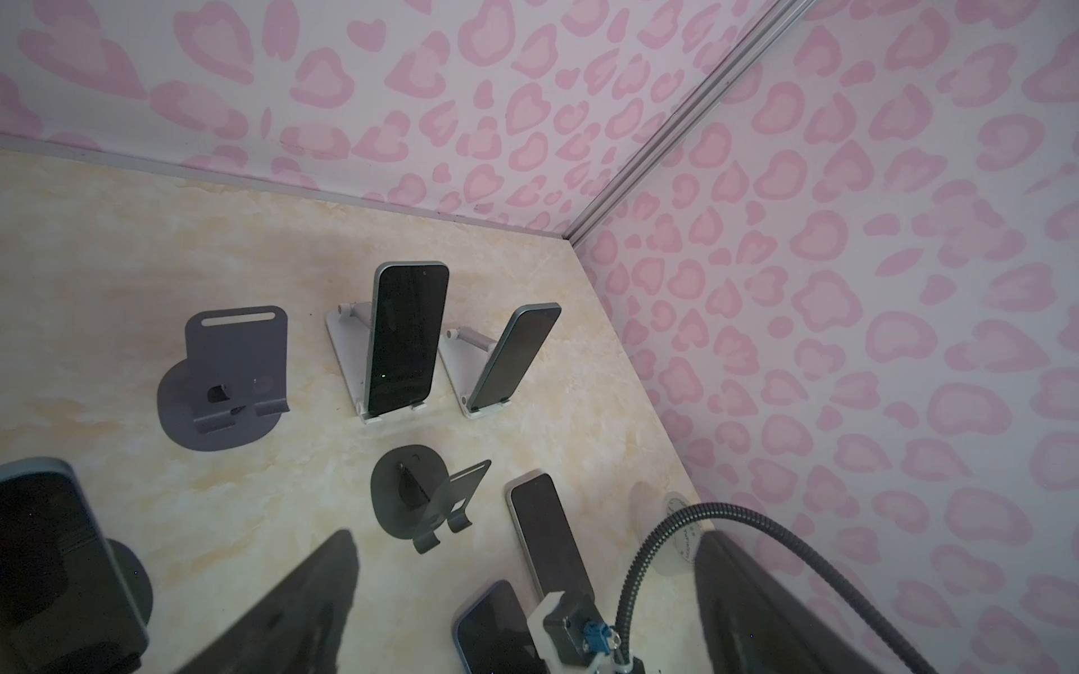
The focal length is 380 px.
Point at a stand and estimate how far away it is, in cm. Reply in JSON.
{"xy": [222, 401], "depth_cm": 27.5}
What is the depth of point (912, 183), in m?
0.496
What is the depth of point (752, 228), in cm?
63.3
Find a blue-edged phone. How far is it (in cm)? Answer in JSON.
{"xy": [492, 637], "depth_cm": 34.9}
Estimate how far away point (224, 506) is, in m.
0.288
